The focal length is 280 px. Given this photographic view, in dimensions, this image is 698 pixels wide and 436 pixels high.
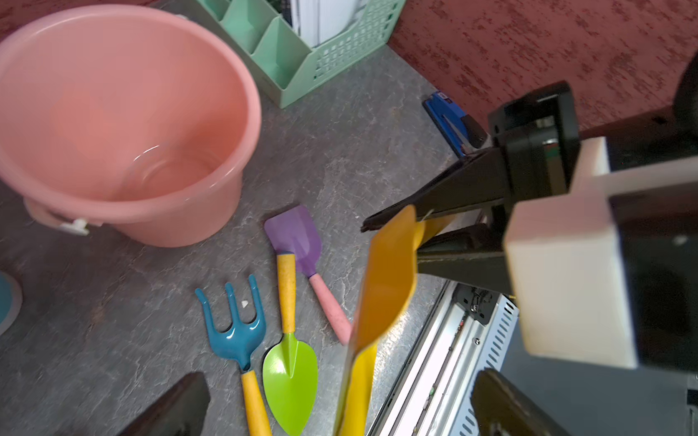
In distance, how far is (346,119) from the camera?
55.4 centimetres

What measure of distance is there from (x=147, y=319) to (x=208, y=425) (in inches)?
5.57

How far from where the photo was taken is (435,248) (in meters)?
0.159

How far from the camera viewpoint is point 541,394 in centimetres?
47.0

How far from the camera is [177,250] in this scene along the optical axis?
380mm

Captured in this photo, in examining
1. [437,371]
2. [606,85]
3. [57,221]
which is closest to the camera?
[57,221]

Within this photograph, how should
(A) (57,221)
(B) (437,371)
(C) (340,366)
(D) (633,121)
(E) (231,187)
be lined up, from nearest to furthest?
(D) (633,121), (A) (57,221), (E) (231,187), (C) (340,366), (B) (437,371)

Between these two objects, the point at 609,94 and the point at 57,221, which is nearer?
the point at 57,221

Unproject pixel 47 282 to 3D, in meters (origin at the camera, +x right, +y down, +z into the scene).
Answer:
(-0.362, 0.073, 0.324)

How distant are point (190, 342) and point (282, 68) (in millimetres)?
461

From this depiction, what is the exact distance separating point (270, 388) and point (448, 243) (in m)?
0.309

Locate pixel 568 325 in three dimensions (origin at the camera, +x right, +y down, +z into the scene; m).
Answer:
(0.049, 0.023, 0.065)

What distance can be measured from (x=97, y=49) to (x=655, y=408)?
3.227 ft

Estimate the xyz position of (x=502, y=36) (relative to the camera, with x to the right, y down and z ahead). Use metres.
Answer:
(0.295, -0.327, 0.561)

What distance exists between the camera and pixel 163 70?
1.050 ft

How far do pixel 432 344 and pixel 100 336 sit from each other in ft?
1.469

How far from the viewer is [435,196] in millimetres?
142

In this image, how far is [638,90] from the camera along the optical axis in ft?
1.636

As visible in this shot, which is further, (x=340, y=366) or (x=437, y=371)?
(x=437, y=371)

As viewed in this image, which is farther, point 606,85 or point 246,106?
point 606,85

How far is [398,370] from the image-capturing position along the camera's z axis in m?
0.415

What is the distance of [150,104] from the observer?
34.9 cm

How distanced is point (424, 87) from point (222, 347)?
0.625 meters
